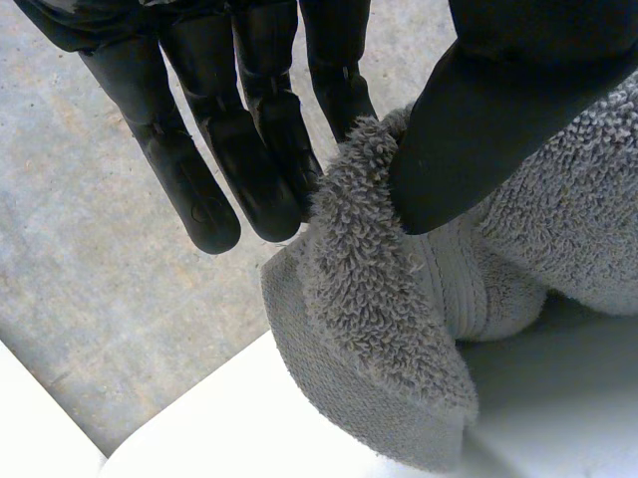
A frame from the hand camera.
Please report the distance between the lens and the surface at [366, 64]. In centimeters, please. Roughly 67.4 centimeters from the viewpoint.
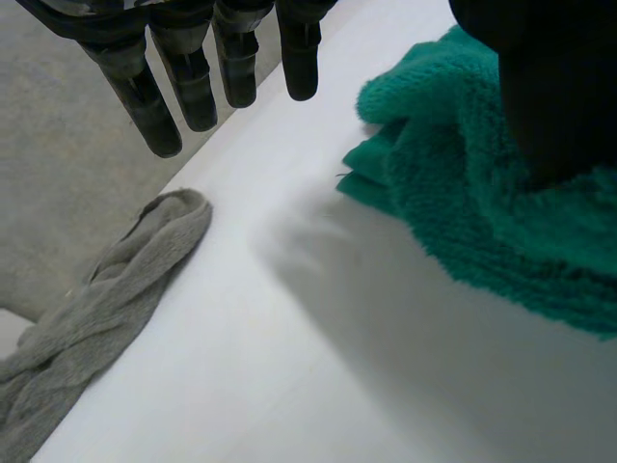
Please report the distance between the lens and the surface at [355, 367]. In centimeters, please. Roughly 14.5 centimeters from the viewpoint.
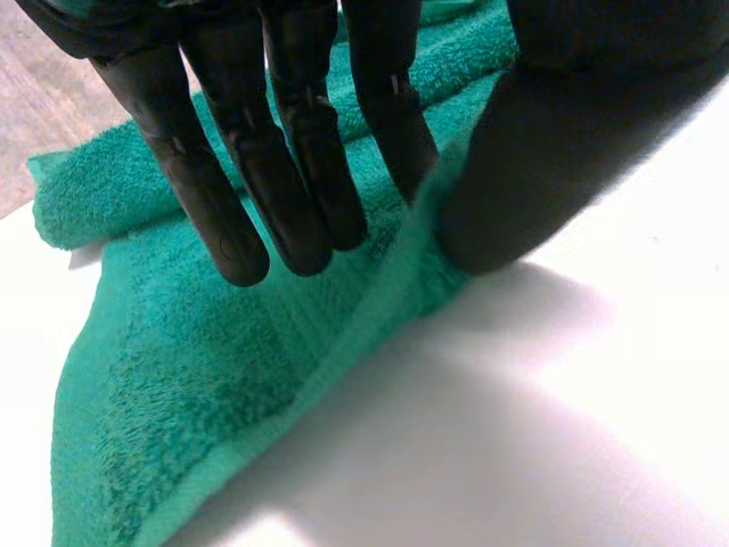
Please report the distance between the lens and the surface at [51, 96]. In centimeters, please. Roughly 55.0 centimeters from the viewpoint.
